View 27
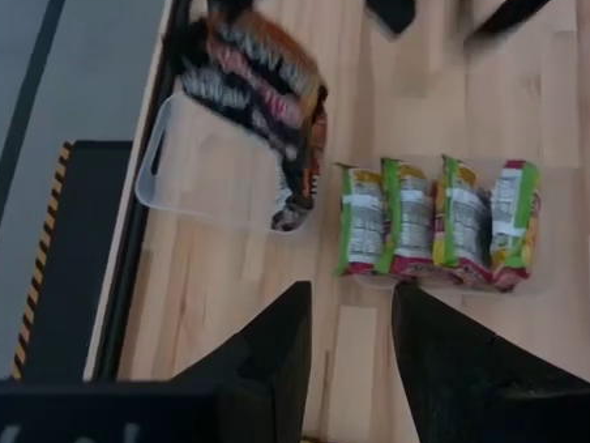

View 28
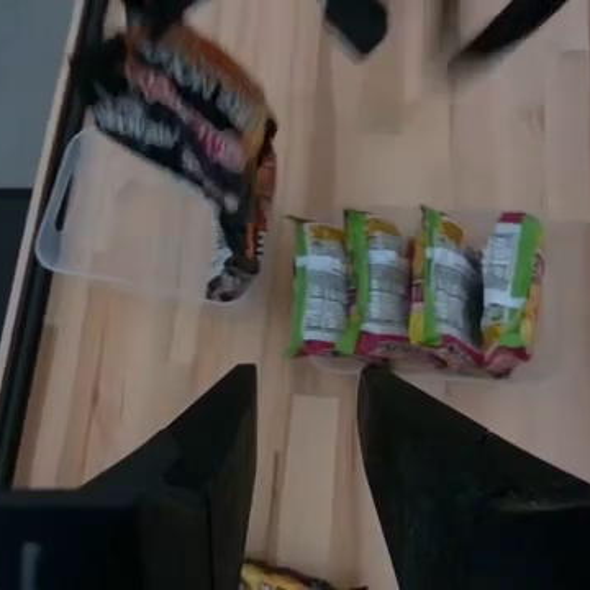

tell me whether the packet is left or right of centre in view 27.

Right

